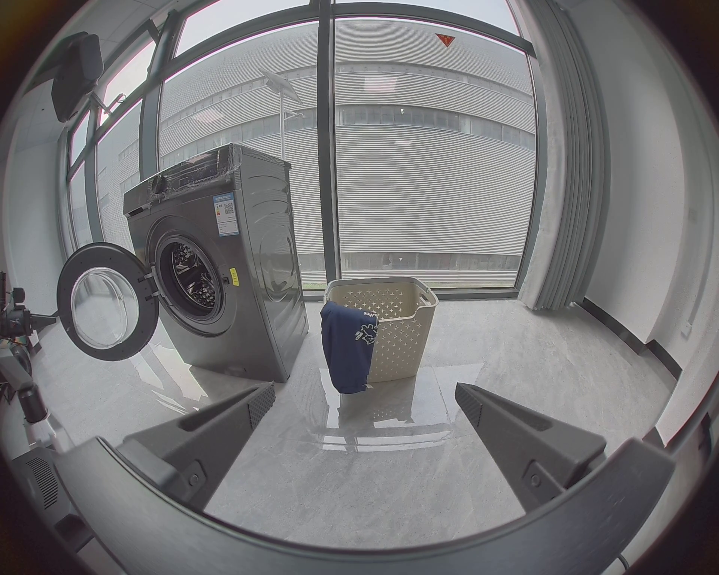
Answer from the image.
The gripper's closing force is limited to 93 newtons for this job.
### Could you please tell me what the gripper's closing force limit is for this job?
The closing force limit is 93 newtons.

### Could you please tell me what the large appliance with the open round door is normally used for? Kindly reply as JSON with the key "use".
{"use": "washing clothes"}

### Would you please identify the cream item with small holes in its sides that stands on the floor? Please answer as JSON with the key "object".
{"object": "laundry basket"}

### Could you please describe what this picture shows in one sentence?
A robot's gripper jaws are open in front of a grey washing machine with its door ajar and a cream basket with a navy blue cloth draped over its rim, in a bright room with large windows.

### How far from the camera would you say the grey washing machine at column 225, row 263 is? I need it in cm. Just the number.
48

